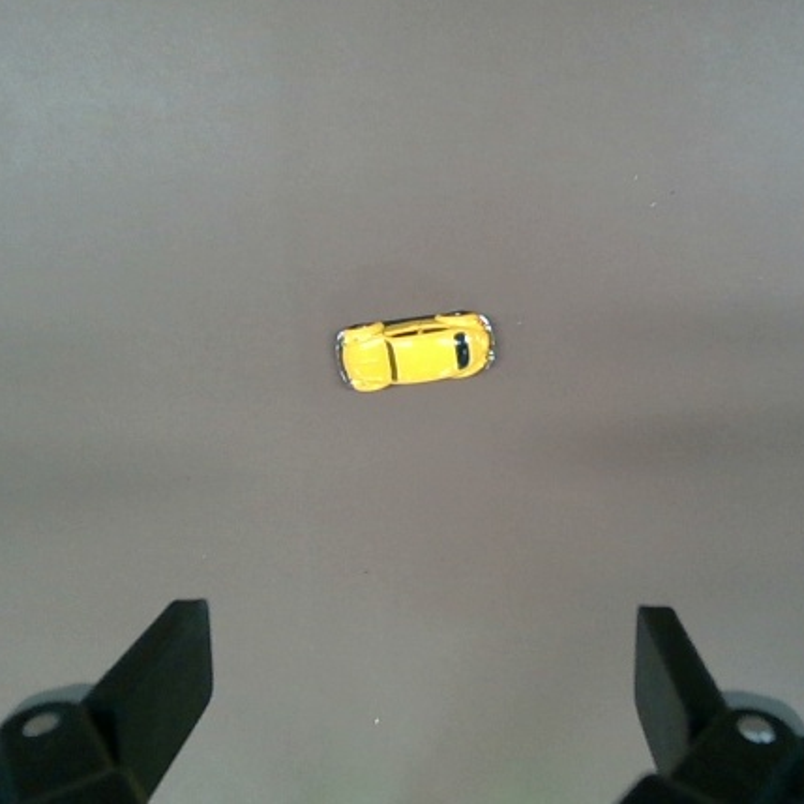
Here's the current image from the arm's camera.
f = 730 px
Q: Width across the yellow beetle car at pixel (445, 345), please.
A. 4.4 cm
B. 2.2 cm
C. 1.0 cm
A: A.
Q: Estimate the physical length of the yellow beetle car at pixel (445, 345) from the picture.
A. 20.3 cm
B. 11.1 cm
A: B.
